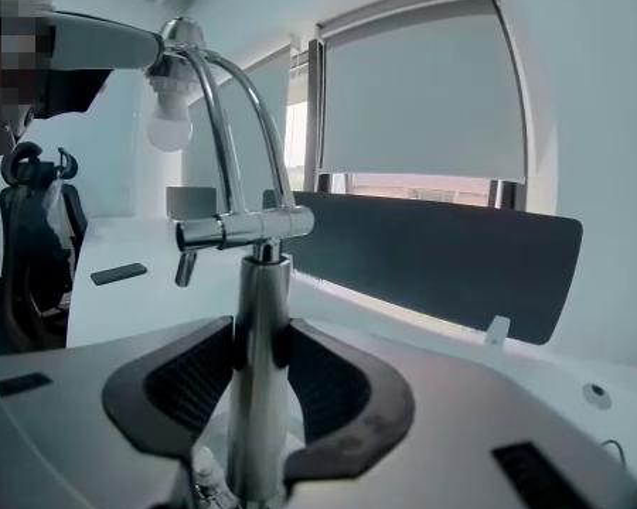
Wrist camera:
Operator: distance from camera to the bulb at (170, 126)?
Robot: About 15.1 cm
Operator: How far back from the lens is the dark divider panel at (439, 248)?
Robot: About 43.0 cm
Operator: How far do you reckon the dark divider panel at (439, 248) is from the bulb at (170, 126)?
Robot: About 49.2 cm
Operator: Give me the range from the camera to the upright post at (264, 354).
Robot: About 9.9 cm
